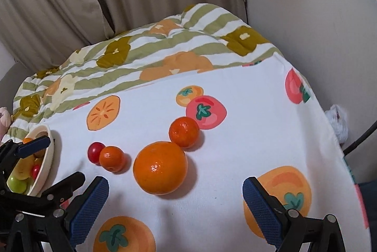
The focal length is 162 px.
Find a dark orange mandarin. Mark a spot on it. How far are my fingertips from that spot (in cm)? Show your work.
Where the fingertips would meet: at (175, 176), depth ≈ 12.9 cm
Dark orange mandarin: at (183, 132), depth ≈ 18.7 cm
Forward = object depth − fingertip depth = 18.7 − 12.9 = 5.8 cm
Right of the fingertips ≈ 1.0 cm
Down from the fingertips ≈ -3.7 cm
Total distance = √(forward² + right² + down²) = √(5.8² + 1.0² + (-3.7)²) = 7.0 cm
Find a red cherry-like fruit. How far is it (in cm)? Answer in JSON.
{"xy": [94, 152], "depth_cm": 21.5}
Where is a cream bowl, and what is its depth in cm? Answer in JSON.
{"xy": [47, 160], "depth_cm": 23.1}
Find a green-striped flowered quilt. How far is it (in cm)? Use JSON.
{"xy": [147, 52], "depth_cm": 68.0}
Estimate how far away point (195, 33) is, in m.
0.641
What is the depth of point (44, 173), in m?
0.223
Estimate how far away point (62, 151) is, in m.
0.270
